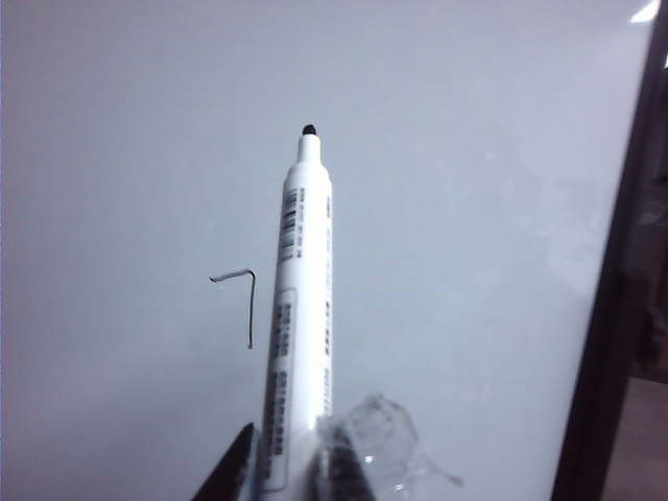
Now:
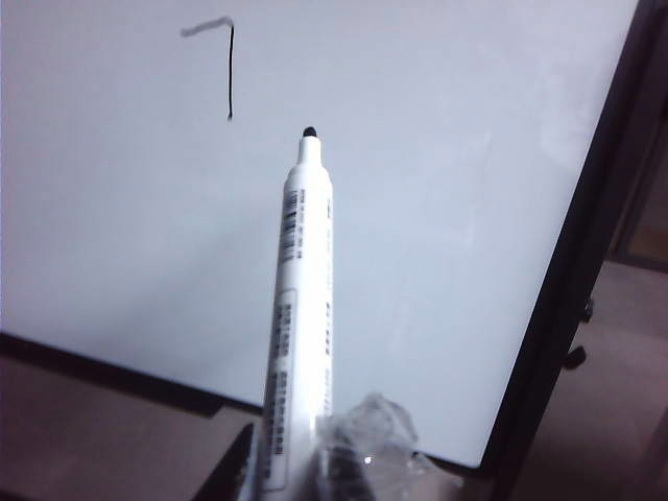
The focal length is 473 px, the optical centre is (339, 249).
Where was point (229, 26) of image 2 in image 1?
[249, 277]
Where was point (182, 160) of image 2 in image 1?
[205, 383]
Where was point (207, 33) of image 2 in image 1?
[230, 282]
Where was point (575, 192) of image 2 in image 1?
[568, 425]
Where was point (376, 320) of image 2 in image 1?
out of view
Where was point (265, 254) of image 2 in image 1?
hidden
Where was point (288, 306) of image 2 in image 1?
moved
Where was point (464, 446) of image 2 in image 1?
out of view
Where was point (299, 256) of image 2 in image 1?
moved
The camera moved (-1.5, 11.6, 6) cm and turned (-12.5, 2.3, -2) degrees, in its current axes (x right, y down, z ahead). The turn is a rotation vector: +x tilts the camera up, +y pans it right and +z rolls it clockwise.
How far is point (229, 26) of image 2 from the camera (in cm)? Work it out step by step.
Match in image 1: (249, 277)
Lens distortion: small
Without the rotation = (249, 277) rotated by (12.5, -2.3, 2) degrees = (229, 169)
Parallax in y = 169 - 26 = 143 px
Pixels from centre = 169 - 249 = -80 px
Depth = (focal length · move down - pixels from centre · move ahead) / parallax = (473 · 11.6 - (-80) · 6) / 143 = (5486.8 - (-480)) / 143 = 5966.8 / 143 = 41.7 cm
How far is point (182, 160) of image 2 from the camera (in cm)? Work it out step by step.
Match in image 1: (205, 383)
Lens distortion: small
Without the rotation = (205, 383) rotated by (12.5, -2.3, 2) degrees = (187, 272)
Parallax in y = 272 - 160 = 112 px
Pixels from centre = 272 - 249 = 23 px
Depth = (focal length · move down - pixels from centre · move ahead) / parallax = (473 · 11.6 - 23 · 6) / 112 = (5486.8 - 138) / 112 = 5348.8 / 112 = 47.8 cm
